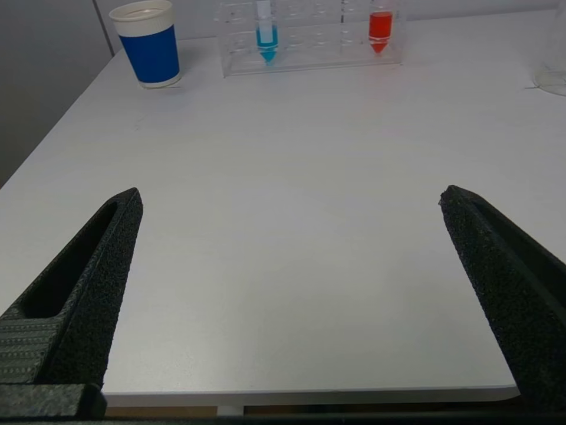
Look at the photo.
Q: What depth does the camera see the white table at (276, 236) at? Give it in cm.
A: 28.9
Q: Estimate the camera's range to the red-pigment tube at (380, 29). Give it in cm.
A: 48.4
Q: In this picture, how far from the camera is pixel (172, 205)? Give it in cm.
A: 32.4
